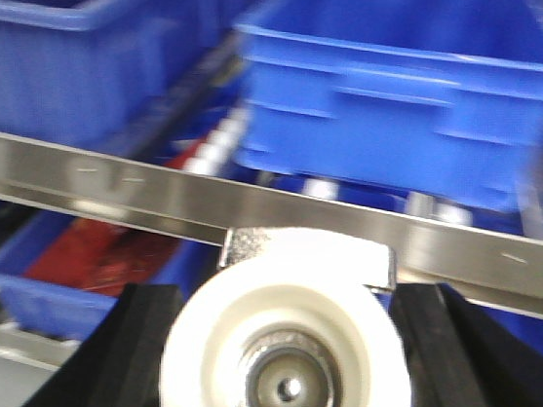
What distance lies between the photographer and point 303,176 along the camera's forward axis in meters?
0.56

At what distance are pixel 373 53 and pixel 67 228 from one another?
795mm

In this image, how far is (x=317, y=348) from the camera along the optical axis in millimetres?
106

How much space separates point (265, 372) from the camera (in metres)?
0.10

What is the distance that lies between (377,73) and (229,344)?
0.39 m

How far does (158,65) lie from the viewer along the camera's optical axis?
0.64 m

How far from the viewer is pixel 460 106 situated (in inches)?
17.85

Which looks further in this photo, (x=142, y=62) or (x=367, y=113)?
(x=142, y=62)

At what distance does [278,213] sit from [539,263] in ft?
0.87

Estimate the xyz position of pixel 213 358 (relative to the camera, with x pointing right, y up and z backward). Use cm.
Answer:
(-1.1, -3.0, -9.6)

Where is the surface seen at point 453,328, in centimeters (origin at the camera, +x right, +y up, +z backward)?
(3.6, -2.5, -9.7)

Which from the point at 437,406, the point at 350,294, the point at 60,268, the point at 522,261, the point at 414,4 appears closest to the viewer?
the point at 437,406

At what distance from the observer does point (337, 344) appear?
4.05 inches

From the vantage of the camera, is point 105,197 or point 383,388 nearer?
point 383,388

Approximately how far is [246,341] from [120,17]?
50.1 cm

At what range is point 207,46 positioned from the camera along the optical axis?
81.2cm

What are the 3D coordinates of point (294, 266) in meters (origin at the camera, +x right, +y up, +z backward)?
(0.005, -0.014, -0.111)

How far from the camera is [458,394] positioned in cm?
8.2

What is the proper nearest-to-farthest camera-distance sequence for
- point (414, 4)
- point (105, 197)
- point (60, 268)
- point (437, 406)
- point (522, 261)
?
point (437, 406), point (522, 261), point (105, 197), point (414, 4), point (60, 268)

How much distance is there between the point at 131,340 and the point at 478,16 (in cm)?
82.2

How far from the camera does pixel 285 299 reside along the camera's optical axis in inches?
4.24

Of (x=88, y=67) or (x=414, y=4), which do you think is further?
(x=414, y=4)

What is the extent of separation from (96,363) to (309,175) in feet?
1.59
